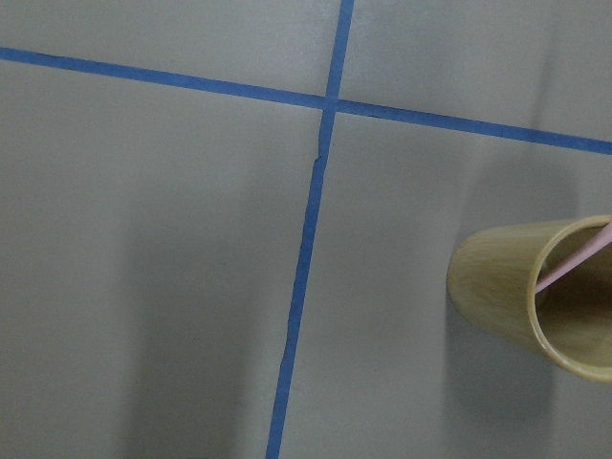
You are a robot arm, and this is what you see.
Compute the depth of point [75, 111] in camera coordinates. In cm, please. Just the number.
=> 35.4
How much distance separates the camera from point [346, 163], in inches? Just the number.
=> 13.8
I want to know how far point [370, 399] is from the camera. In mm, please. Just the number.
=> 346
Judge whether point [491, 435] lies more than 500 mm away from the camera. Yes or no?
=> no
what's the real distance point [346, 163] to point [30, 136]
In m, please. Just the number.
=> 0.255
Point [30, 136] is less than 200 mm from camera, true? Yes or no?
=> no
